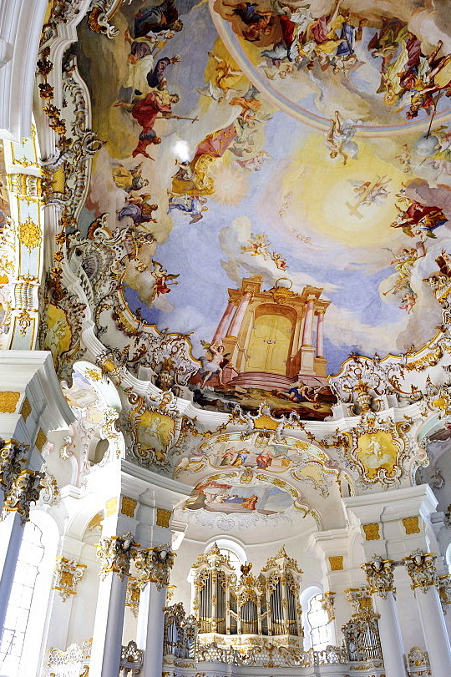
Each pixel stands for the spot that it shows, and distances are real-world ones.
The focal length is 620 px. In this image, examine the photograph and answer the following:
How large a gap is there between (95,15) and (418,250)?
33.2 ft

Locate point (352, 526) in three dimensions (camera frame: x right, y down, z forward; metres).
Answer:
(3.96, 5.85, 19.16)

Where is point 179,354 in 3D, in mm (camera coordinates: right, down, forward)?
(-1350, 467, 18220)

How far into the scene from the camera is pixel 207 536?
22943 mm

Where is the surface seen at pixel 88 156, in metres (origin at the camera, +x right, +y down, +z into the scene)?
(-2.99, -3.98, 13.88)

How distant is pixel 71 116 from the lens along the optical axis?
1281cm

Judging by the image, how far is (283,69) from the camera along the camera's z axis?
1449cm

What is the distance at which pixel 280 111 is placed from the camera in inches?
602

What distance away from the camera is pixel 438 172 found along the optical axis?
16.1 m

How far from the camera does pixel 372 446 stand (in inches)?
712

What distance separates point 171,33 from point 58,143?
335cm

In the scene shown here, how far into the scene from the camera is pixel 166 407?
57.8 ft

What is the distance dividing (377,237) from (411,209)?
3.76 ft

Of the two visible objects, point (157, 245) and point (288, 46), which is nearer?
point (288, 46)

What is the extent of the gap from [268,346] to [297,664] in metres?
9.08

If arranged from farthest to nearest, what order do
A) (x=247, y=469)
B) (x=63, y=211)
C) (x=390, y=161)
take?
(x=247, y=469)
(x=390, y=161)
(x=63, y=211)

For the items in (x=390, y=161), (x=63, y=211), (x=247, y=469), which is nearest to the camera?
(x=63, y=211)

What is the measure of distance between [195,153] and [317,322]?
629 cm

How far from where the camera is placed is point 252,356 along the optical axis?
1898 centimetres

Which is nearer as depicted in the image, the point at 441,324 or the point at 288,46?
the point at 288,46

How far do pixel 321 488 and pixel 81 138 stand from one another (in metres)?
13.0

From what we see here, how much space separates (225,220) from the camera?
17.0 metres

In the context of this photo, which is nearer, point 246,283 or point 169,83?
point 169,83
